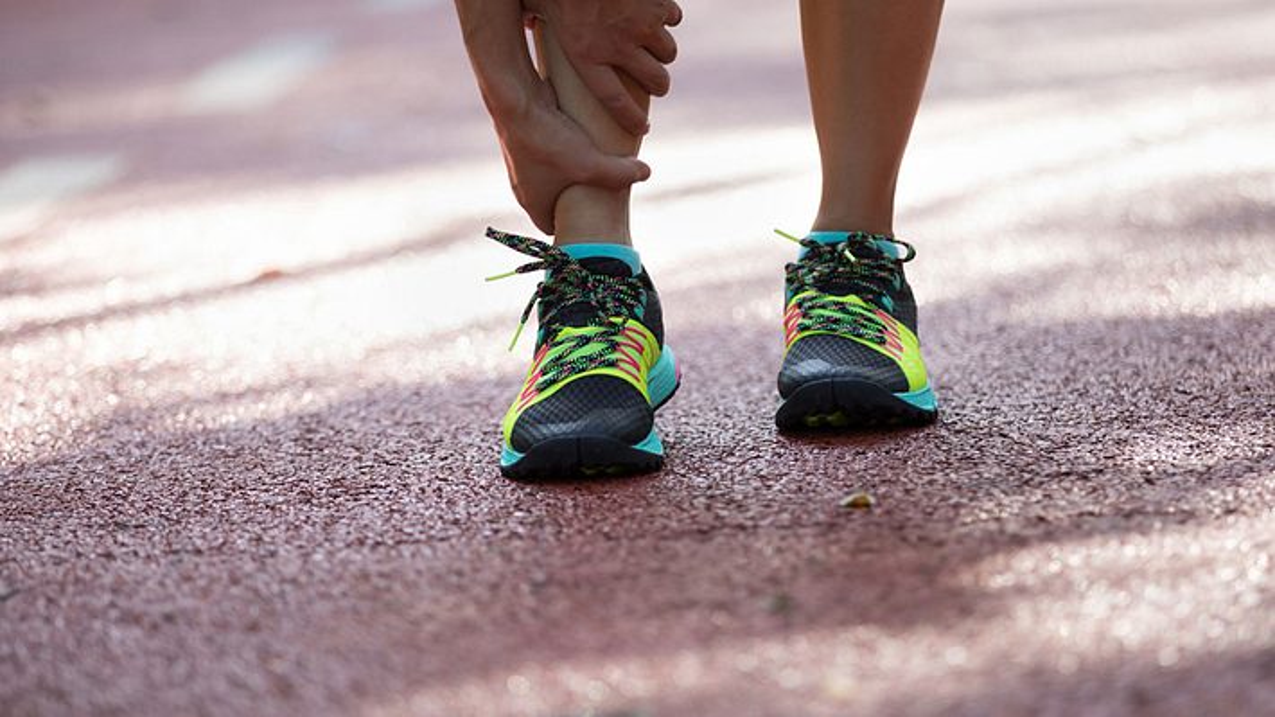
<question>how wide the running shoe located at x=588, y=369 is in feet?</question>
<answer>approx. 0.3 feet</answer>
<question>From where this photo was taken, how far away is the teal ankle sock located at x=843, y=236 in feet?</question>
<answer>approx. 5.5 feet</answer>
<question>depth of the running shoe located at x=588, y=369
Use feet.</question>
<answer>approx. 5.2 feet</answer>
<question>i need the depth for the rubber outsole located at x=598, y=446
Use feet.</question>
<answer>approx. 5.1 feet</answer>
